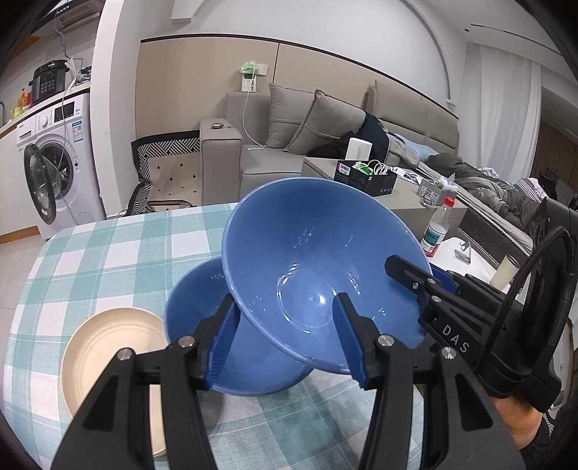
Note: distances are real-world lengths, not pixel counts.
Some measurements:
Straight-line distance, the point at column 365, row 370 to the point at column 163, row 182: 1.87 m.
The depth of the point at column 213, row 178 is 0.96 m.
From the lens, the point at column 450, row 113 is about 2.11 m away.
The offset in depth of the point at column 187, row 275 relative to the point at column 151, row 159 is -1.16 m.
